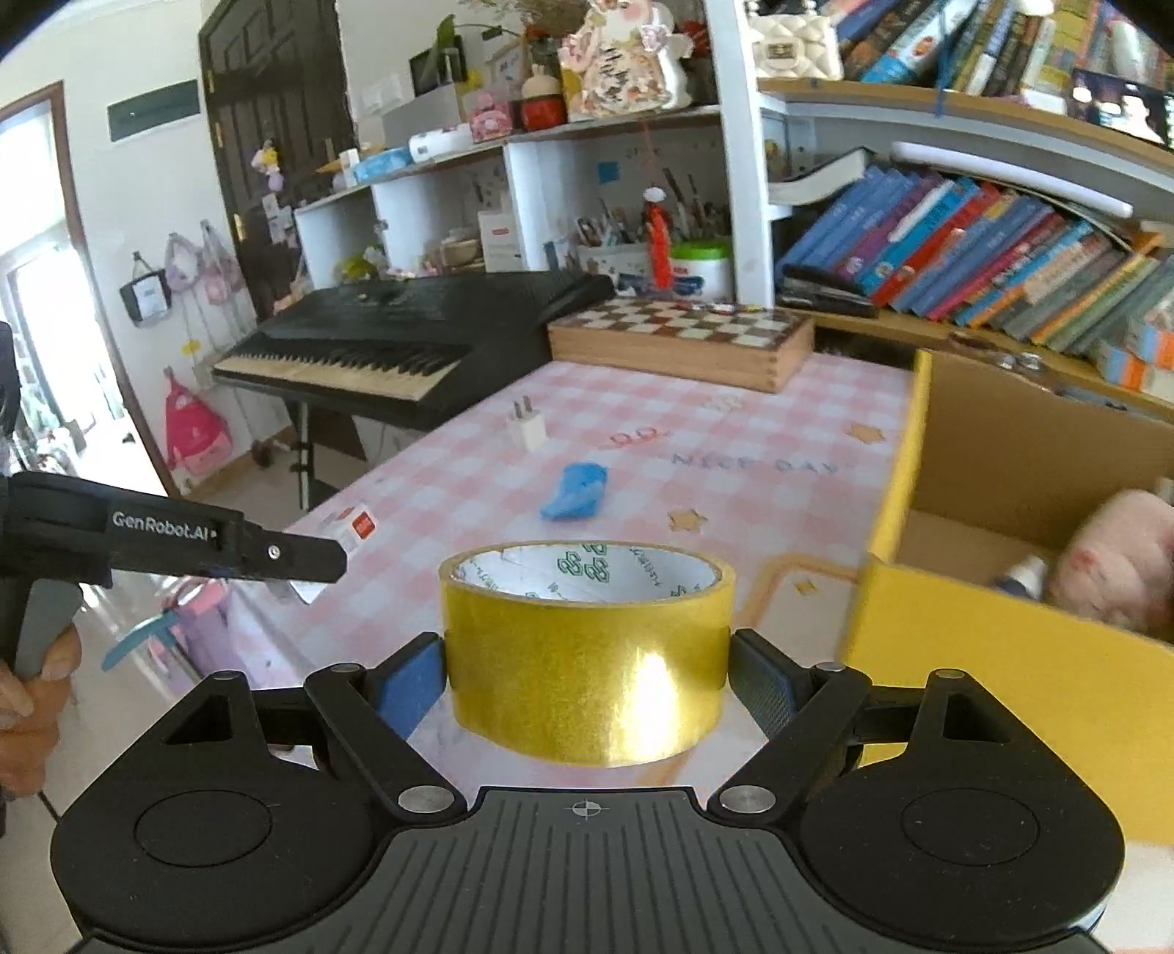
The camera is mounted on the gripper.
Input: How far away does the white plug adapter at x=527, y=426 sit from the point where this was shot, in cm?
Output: about 47.1 cm
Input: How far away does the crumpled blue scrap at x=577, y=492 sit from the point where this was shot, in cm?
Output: about 38.3 cm
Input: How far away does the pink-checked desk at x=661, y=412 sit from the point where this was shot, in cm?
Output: about 51.3 cm
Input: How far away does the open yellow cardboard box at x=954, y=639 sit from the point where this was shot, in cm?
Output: about 14.3 cm
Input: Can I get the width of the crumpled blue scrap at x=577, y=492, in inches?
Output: about 1.4 in
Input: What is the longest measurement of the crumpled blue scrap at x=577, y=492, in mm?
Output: about 50 mm
